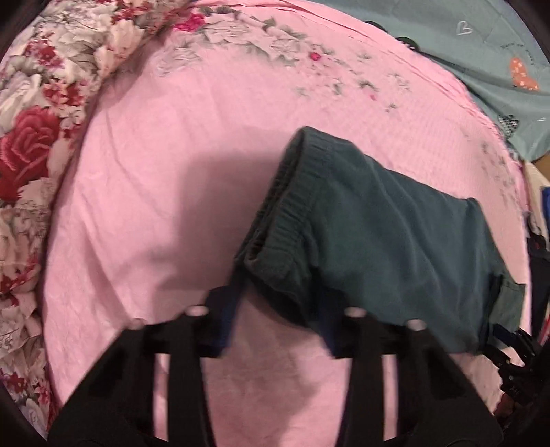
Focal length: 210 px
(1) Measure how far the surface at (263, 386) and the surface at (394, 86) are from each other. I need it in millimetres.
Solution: 373 mm.
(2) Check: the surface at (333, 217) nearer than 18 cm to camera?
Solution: Yes.
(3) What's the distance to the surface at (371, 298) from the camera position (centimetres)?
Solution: 13 cm.
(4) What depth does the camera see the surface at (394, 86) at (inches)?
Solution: 9 in.
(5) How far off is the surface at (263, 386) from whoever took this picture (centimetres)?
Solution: 11 cm.
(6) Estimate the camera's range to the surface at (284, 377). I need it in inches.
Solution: 4 in.
